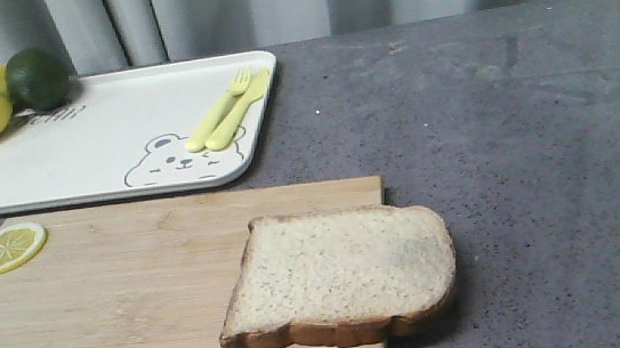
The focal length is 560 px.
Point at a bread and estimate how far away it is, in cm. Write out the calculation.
Location: (353, 276)
Endpoints: (235, 287), (454, 267)
Apparent size = sqrt((454 - 235)^2 + (287 - 267)^2) = 220 px
Physical size ≈ 13.5 cm
Depth = focal length * physical size / apparent size = 560 * 13.5 / 220 = 34.4 cm
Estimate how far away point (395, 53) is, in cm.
64.2
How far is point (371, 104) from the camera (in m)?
0.563
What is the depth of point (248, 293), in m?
0.345
